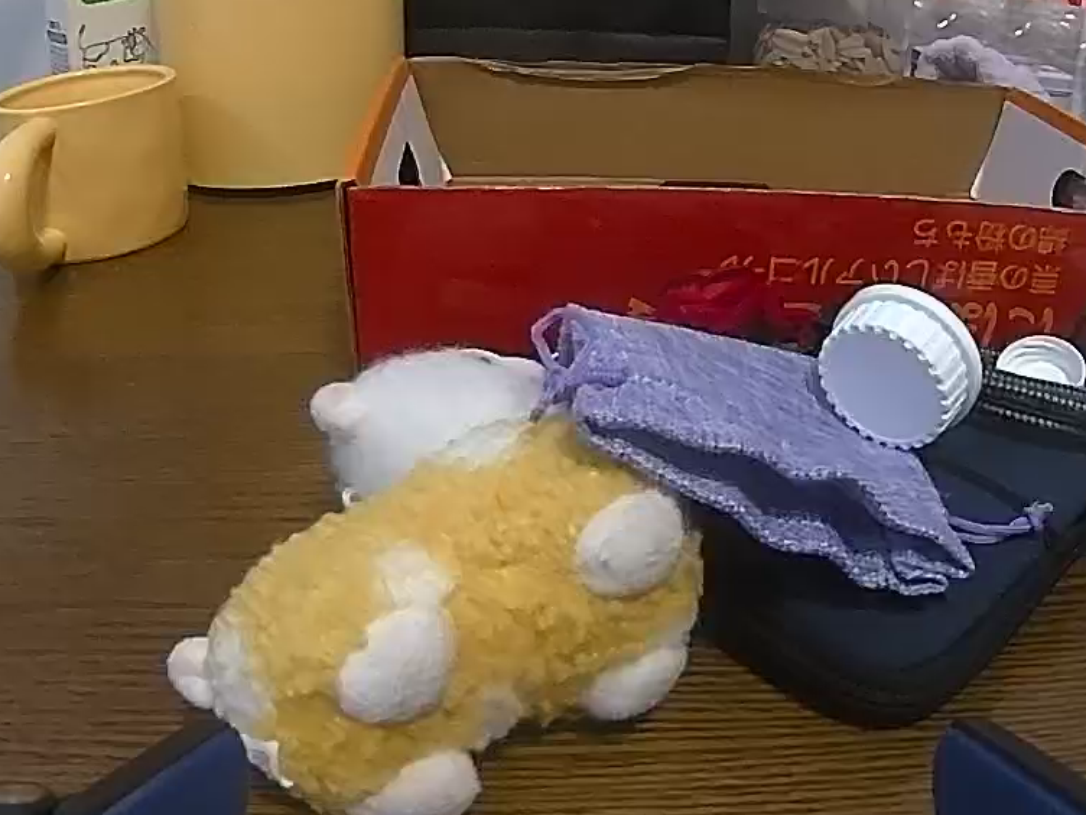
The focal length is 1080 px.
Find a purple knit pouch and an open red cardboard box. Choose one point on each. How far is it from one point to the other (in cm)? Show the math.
Purple knit pouch: pixel (745, 438), depth ≈ 21.2 cm
Open red cardboard box: pixel (789, 250), depth ≈ 33.8 cm
Gap in the image plane ≈ 7.1 cm
Depth gap = 33.8 − 21.2 = 12.6 cm
Straight-line distance = √(gap in the image plane² + depth gap²) = √(7.1² + 12.6²) = 14.5 cm
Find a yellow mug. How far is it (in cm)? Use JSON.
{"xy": [81, 164], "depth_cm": 43.9}
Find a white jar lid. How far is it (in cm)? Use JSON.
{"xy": [900, 366], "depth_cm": 25.2}
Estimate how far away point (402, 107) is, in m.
0.46
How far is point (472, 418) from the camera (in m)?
0.23
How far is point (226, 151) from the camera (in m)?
0.53
